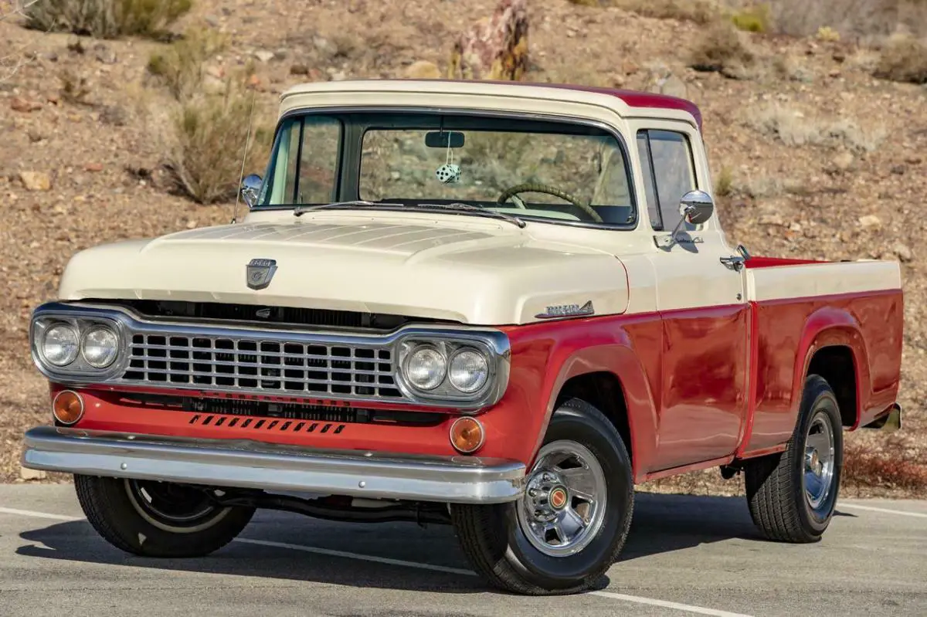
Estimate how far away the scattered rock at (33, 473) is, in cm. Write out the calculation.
Endpoints: (20, 472), (46, 478)
Physical span ~ 17.7 cm
Span in pixels = sqrt((46 - 20)**2 + (478 - 472)**2) = 27 px
Focal length ~ 1690 px
Distance = focal length * physical span / span in pixels = 1690 * 17.7 / 27 = 1107.9 cm
